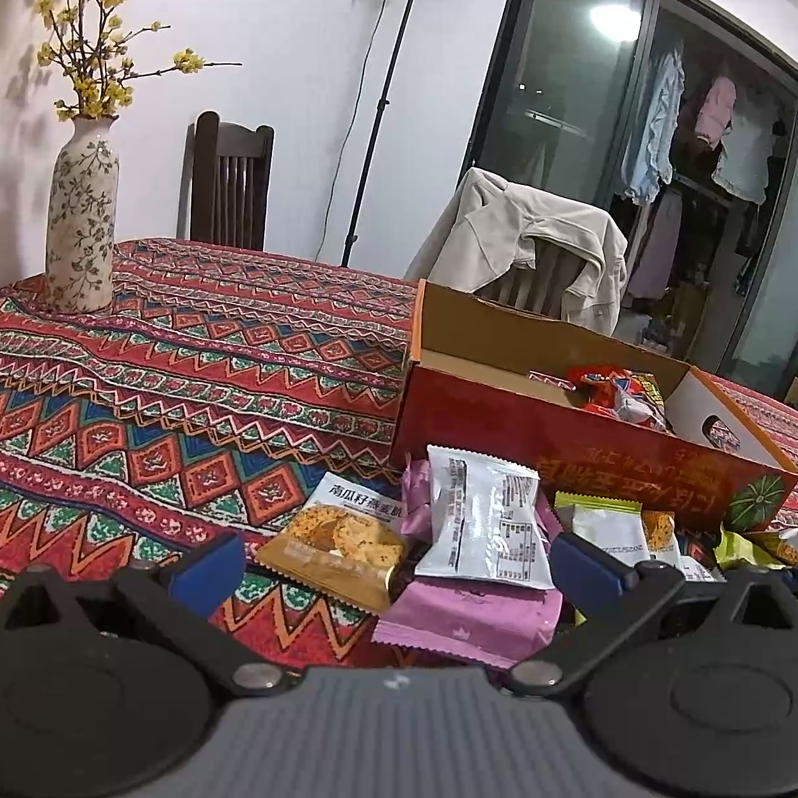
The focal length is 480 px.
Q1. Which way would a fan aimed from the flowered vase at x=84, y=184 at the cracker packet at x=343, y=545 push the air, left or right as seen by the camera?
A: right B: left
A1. A

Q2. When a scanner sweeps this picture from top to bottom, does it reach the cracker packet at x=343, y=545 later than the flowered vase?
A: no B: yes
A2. B

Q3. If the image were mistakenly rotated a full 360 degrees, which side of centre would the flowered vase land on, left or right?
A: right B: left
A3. B

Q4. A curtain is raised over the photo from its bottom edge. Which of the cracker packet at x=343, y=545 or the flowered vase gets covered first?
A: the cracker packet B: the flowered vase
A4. A

